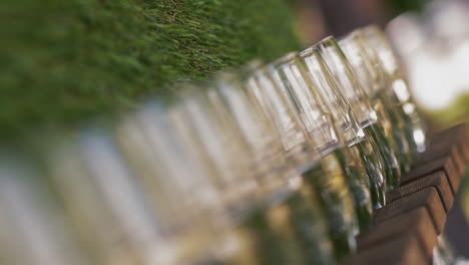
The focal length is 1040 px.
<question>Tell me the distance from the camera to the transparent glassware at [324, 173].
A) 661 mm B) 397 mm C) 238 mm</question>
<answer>A</answer>
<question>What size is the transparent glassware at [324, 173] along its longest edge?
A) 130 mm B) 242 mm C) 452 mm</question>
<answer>A</answer>
